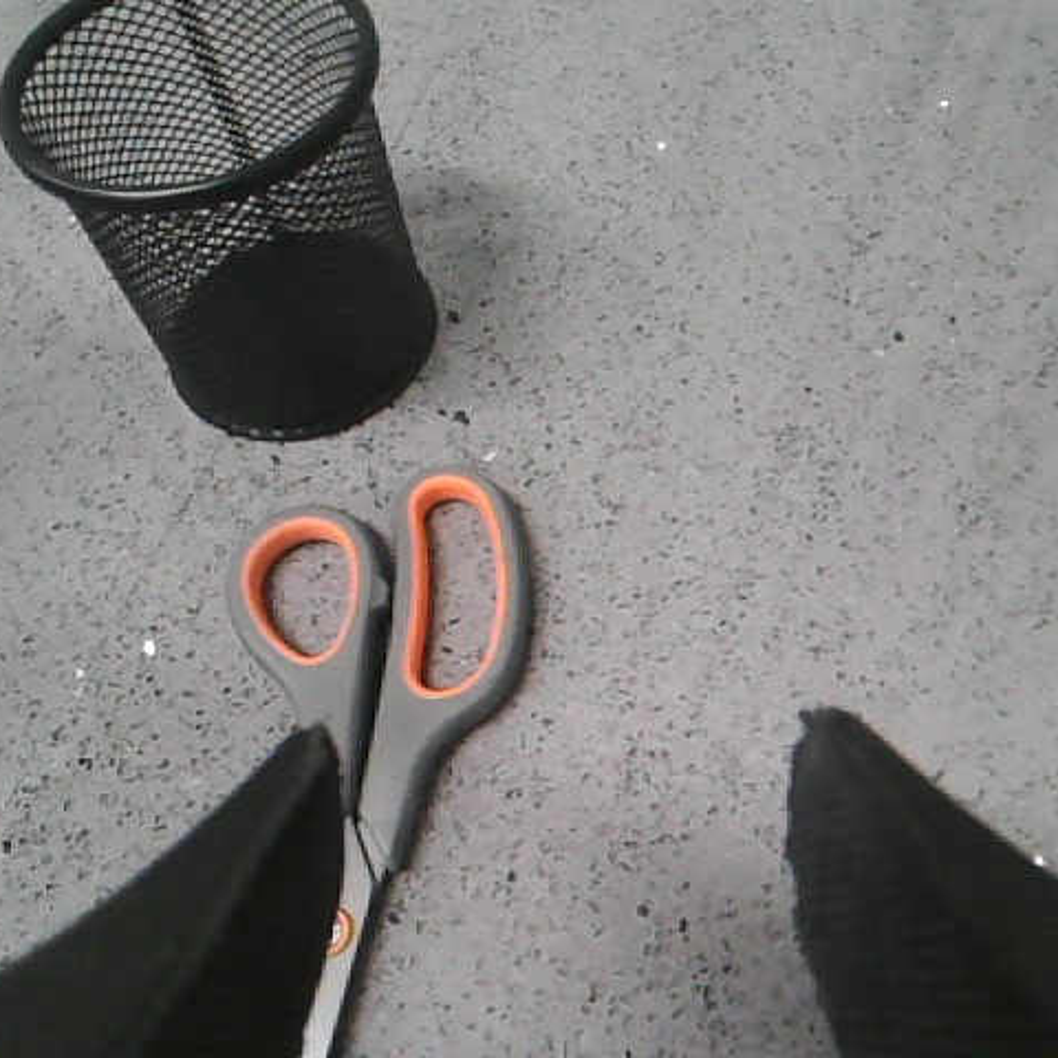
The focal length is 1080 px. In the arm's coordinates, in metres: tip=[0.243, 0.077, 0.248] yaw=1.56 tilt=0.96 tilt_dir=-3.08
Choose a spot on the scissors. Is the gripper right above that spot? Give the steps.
Scissors: at (393, 726)
Going straight down, the gripper lands at: (659, 1016)
Error right in the image ~ -0.058 m
Error up in the image ~ 0.063 m
Image right, in the arm's axes = (cos(yaw), sin(yaw)) = (cos(1.56), sin(1.56)) = (0.011, 1.000)
Image up, in the arm's axes = (-sin(yaw), cos(yaw)) = (-1.000, 0.011)
Move = error right * image right + error up * image up = -0.058 * (0.011, 1.000) + 0.063 * (-1.000, 0.011) = (-0.064, -0.057) m
Target = tip + move = (0.243, 0.077) + (-0.064, -0.057) = (0.179, 0.020) m
Length of the move = sqrt((-0.064)**2 + (-0.057)**2) = 0.086 m
Lined up (within 0.02 m)? 0.086 >= 0.02, so no
